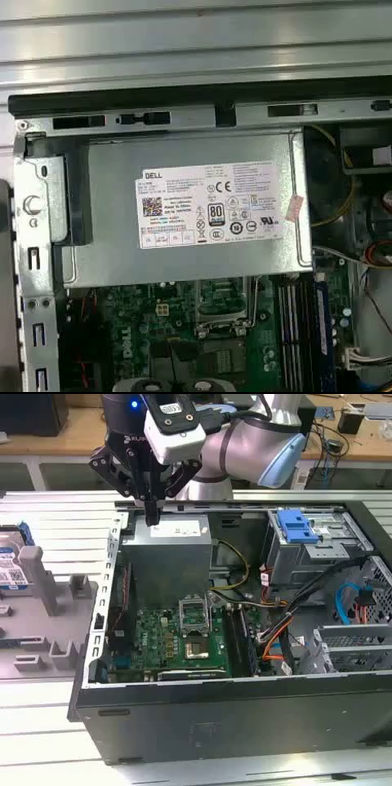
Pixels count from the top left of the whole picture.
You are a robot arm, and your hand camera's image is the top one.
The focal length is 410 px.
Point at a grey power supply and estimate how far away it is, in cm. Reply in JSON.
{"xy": [194, 210], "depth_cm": 22.0}
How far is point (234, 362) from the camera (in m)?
0.357
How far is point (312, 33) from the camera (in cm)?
38.5
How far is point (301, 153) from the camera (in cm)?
22.2
